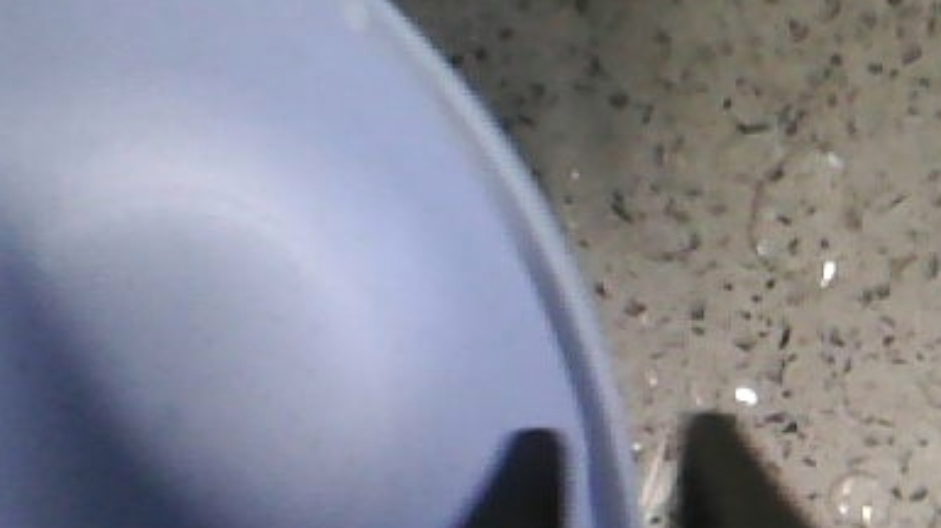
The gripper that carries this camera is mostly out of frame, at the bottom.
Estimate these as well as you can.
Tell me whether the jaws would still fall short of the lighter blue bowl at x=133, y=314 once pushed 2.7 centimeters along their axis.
yes
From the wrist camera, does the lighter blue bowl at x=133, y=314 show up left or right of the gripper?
left
